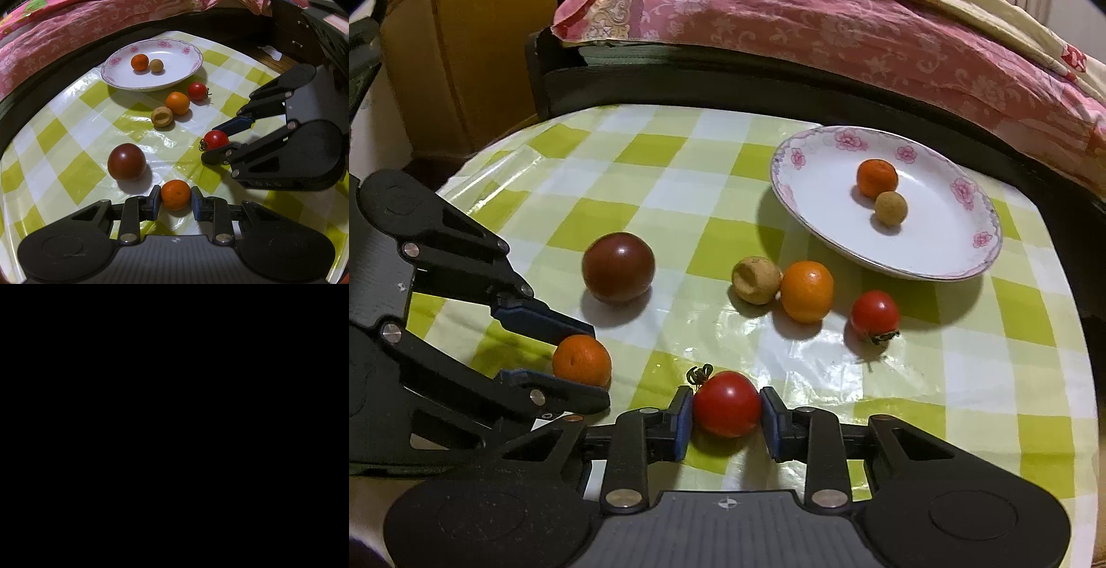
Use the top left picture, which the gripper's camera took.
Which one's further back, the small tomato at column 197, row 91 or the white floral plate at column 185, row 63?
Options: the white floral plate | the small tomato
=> the white floral plate
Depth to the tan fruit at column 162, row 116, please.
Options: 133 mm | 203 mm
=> 203 mm
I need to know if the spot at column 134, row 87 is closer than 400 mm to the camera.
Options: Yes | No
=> Yes
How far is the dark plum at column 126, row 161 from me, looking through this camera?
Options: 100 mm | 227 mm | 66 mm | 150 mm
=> 150 mm
